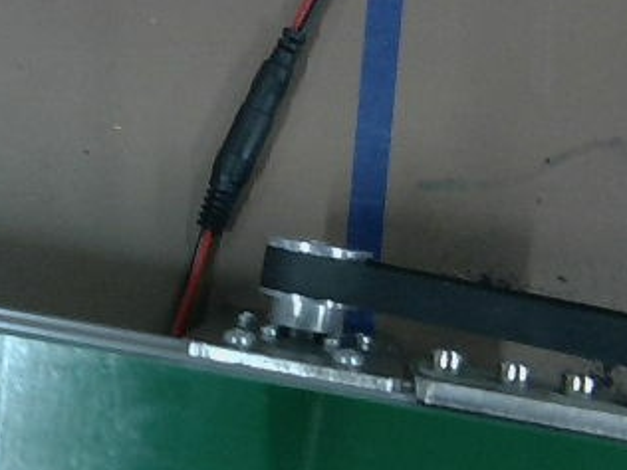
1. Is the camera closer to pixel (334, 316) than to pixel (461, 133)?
yes
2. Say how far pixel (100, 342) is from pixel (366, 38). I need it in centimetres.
11.9
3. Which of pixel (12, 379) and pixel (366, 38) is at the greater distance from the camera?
pixel (366, 38)
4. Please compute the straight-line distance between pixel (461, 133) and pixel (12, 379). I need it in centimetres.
14.0
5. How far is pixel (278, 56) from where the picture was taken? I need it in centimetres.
25.8
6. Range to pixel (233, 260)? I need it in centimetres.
26.7
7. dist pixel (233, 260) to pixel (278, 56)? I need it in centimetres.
5.9
